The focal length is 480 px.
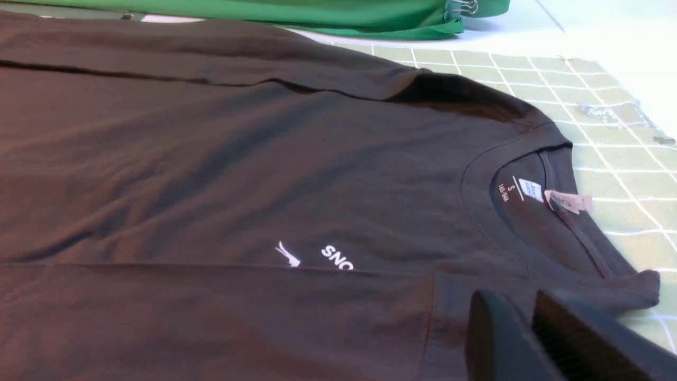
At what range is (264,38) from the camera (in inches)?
20.36

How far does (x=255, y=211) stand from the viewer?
0.33 meters

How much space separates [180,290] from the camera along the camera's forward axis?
0.28 meters

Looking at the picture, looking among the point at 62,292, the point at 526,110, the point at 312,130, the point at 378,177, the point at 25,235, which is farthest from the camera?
the point at 526,110

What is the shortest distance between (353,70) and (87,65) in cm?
26.5

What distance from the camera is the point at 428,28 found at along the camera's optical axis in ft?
1.95

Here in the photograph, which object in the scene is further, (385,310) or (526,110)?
(526,110)

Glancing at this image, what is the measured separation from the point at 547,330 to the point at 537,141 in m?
0.37

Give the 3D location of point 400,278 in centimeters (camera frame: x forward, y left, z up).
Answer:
(29.8, -3.2, -4.9)

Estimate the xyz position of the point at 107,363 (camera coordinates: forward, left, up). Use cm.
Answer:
(23.6, 11.8, -8.0)

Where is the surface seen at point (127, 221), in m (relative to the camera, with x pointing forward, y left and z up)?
(0.314, 0.144, -0.015)

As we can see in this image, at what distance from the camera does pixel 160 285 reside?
27.6 cm

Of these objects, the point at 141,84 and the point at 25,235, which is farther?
the point at 141,84

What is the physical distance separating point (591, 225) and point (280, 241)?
227mm

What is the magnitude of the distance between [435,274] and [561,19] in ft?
1.83

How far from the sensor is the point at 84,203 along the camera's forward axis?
1.065 ft

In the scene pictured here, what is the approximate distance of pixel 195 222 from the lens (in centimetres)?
32.0

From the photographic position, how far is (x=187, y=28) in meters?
0.52

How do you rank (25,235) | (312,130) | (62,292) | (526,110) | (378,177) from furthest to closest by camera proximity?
(526,110) → (312,130) → (378,177) → (25,235) → (62,292)

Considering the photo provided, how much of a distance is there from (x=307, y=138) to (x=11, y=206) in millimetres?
216

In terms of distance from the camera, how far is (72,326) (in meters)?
0.25

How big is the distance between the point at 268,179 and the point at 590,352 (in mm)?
299
